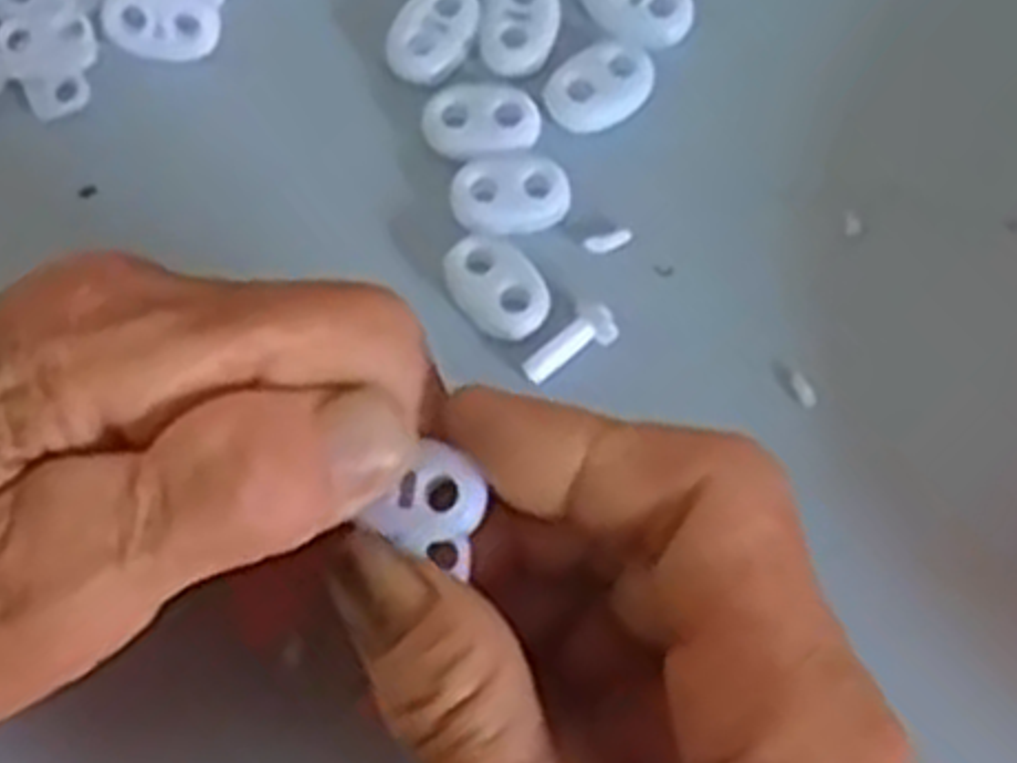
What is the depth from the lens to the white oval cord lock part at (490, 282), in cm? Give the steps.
Opposite edges: (454, 244), (539, 330)
Actual size across the view ~ 2.2 cm
Size in pixels = sqrt((539 - 454)**2 + (330 - 244)**2) = 121 px
Focal length ~ 1670 px
Distance from the camera = focal length * actual size / size in pixels = 1670 * 2.2 / 121 = 30.4 cm
